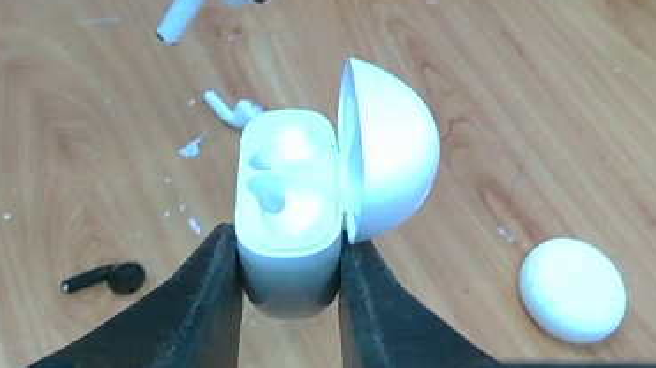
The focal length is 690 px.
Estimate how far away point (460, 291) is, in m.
0.32
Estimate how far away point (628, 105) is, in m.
0.42
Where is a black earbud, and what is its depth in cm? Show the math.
Position in the image: (124, 278)
Edge pixels: (68, 278), (144, 278)
Span in the image = 144 - 68 = 76 px
True span ≈ 3.0 cm
Distance from the camera = focal length * true span / span in the image = 690 * 3.0 / 76 = 27.2 cm
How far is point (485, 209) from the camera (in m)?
0.35
